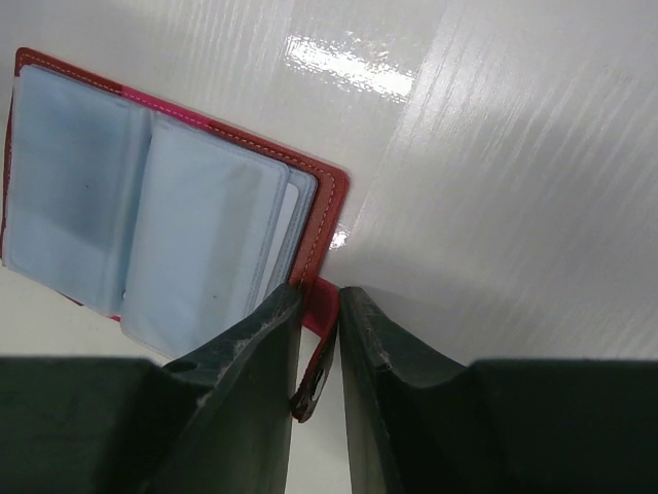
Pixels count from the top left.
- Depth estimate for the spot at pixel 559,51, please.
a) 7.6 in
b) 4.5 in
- b
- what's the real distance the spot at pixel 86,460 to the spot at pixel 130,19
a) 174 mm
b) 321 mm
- a
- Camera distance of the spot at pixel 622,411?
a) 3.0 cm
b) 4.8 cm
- a
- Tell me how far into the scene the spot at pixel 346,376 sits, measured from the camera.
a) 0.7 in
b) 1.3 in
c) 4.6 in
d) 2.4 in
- c
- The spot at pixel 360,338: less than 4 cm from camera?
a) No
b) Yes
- a
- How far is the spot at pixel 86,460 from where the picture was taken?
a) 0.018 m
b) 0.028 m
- b
